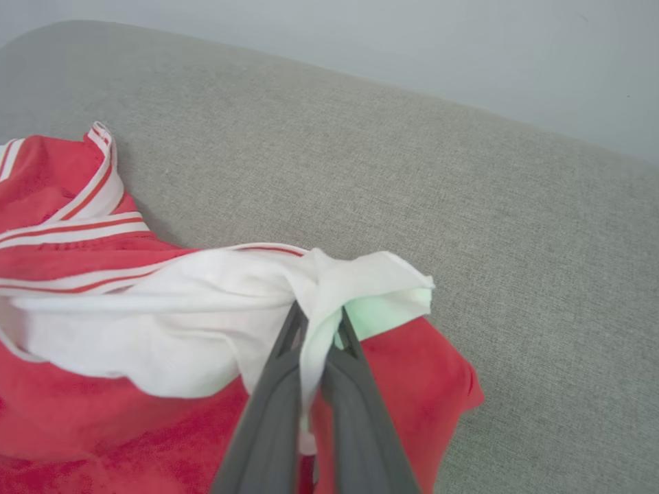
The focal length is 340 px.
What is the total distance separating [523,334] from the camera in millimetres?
201

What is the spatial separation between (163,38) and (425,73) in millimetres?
344

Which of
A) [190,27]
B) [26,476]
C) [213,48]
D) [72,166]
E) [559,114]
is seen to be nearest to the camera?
[26,476]

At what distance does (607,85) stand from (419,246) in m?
0.37

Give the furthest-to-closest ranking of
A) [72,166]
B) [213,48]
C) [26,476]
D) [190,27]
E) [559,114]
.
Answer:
1. [190,27]
2. [559,114]
3. [213,48]
4. [72,166]
5. [26,476]

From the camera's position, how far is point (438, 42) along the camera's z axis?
1.438 feet

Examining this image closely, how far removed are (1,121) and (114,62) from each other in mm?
132

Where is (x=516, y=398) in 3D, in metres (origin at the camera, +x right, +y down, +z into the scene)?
(0.100, 0.081, 0.185)

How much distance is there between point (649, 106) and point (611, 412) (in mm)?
401

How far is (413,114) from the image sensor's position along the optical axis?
0.31 meters

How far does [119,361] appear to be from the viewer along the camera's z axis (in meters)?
0.15

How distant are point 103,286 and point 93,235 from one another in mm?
49

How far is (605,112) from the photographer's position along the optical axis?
0.42 m

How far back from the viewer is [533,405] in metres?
0.18

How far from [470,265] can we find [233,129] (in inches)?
8.60

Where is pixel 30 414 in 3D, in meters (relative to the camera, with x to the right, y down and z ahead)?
(-0.138, 0.078, 0.145)

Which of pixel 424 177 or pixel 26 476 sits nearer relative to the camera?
pixel 26 476

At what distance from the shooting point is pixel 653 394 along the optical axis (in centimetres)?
18.7

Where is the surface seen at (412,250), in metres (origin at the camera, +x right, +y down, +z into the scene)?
(0.055, 0.003, 0.227)

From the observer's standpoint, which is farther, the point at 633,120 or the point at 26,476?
the point at 633,120

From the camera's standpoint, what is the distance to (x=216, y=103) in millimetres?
314

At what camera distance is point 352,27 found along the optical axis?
466 millimetres

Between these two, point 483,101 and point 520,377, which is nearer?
point 520,377
